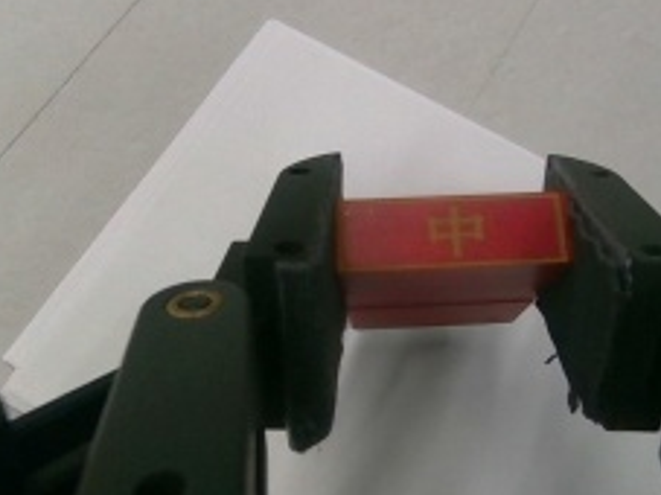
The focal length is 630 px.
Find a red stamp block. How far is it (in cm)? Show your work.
Position in the image: (452, 234)
Edges: (339, 265), (571, 255)
Size in the image = sqrt((571 - 339)^2 + (265 - 255)^2) = 232 px
True size: about 3.3 cm
Depth = focal length * true size / size in the image = 630 * 3.3 / 232 = 9.0 cm
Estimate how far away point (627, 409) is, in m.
0.087
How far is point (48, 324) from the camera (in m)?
0.138
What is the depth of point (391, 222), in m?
0.087
